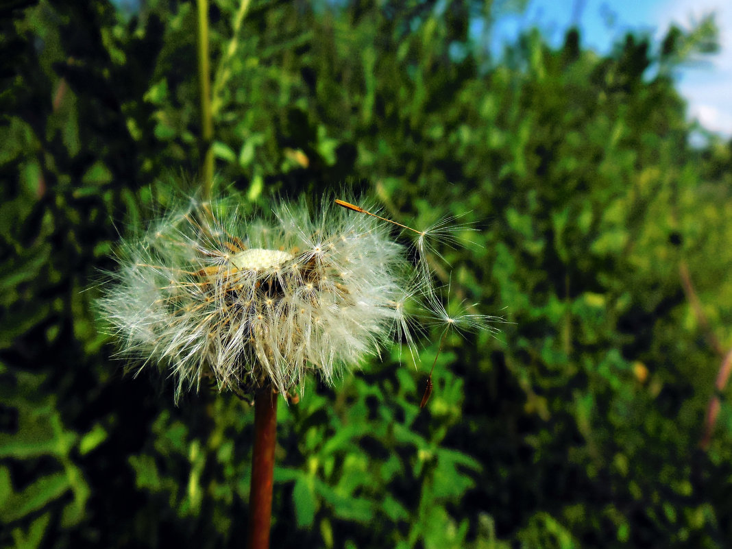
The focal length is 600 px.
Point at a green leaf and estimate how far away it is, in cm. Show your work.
Location: (303, 502)
Opposite edges: (302, 476), (305, 527)
Apparent span = √((305 − 302)² + (527 − 476)²) = 51 px
Actual span ≈ 1.2 cm
Distance from the camera = focal length × actual span ÷ apparent span = 600 × 1.2 ÷ 51 = 14.1 cm
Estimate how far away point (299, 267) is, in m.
0.109
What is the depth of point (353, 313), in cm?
11.6
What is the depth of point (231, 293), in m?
0.110
